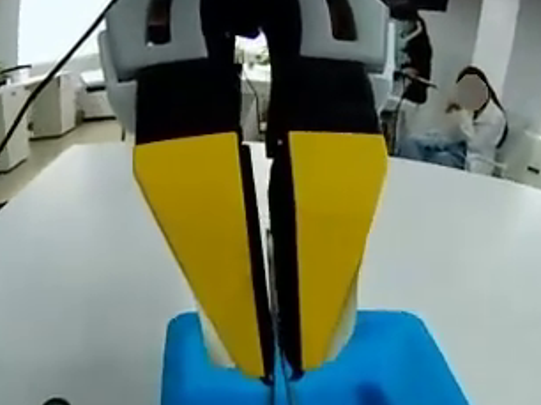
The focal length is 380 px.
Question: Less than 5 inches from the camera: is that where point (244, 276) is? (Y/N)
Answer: Y

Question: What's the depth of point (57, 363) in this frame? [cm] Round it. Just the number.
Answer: 18

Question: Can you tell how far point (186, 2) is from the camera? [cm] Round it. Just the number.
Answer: 9

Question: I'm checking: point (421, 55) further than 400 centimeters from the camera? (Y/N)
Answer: N

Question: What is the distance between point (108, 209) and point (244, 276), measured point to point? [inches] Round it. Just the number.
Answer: 14

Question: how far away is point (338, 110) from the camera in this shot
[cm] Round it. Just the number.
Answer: 8

